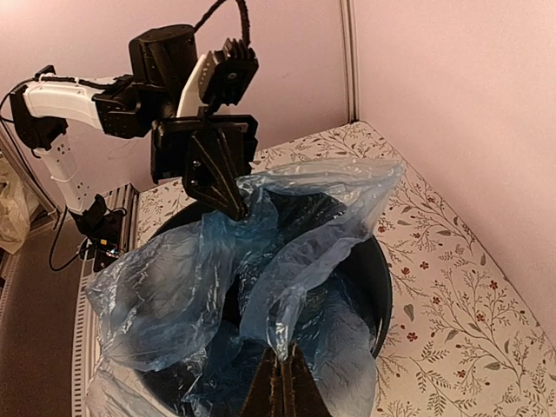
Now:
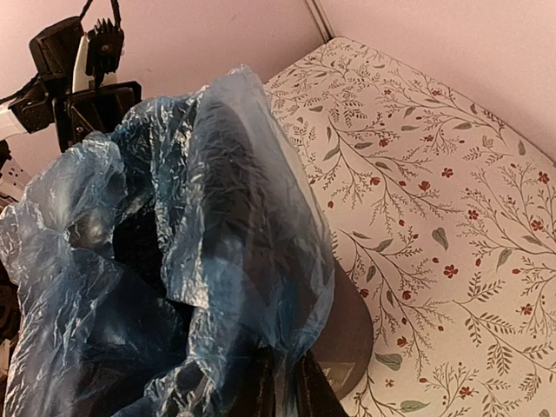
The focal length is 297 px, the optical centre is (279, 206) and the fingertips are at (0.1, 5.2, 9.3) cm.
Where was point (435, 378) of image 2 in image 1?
[389, 410]
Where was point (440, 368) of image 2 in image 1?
[394, 403]
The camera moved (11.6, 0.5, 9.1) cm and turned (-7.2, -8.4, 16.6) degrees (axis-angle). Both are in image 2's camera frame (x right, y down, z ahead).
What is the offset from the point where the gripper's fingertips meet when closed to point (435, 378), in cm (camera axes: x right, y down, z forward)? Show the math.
Match in image 1: (389, 410)
Lens distortion: too large to triangulate
Estimated depth: about 25.3 cm
Right of the camera: about 16.9 cm
Down from the camera: about 18.5 cm
Offset = (right, down, depth) - fingertips = (16.9, 18.5, 25.3) - (0.1, 5.2, 9.3) = (16.8, 13.3, 16.0) cm
Would the fingertips close on that exact spot? no
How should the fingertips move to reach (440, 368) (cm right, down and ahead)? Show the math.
Match in image 1: (394, 403)
Lens distortion: too large to triangulate
Estimated depth: about 25.6 cm
Right of the camera: about 17.5 cm
Down from the camera: about 17.6 cm
Offset = (right, down, depth) - fingertips = (17.5, 17.6, 25.6) - (0.1, 5.2, 9.3) = (17.4, 12.4, 16.3) cm
Would the fingertips close on that exact spot? no
